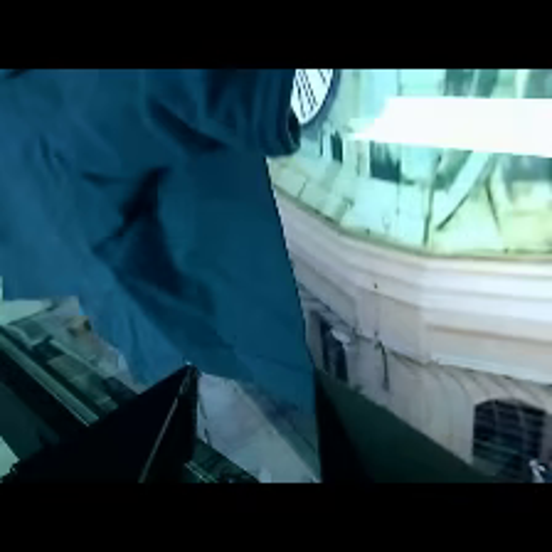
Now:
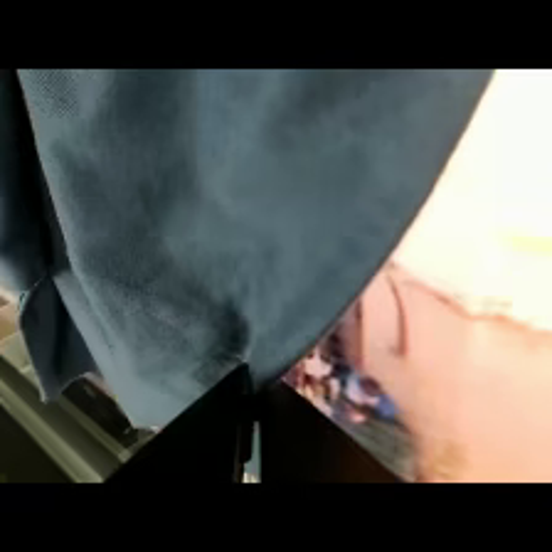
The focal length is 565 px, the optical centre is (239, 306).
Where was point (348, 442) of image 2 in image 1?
on the gripper
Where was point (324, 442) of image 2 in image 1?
on the gripper
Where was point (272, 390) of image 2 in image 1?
on the gripper
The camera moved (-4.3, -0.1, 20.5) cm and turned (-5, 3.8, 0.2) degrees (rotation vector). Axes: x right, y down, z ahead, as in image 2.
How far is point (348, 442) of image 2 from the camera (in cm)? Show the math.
Match in image 1: it moves with the camera, so can't triangulate
Estimated depth ≈ 13.9 cm
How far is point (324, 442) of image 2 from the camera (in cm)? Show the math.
Match in image 1: it moves with the camera, so can't triangulate
Estimated depth ≈ 13.8 cm
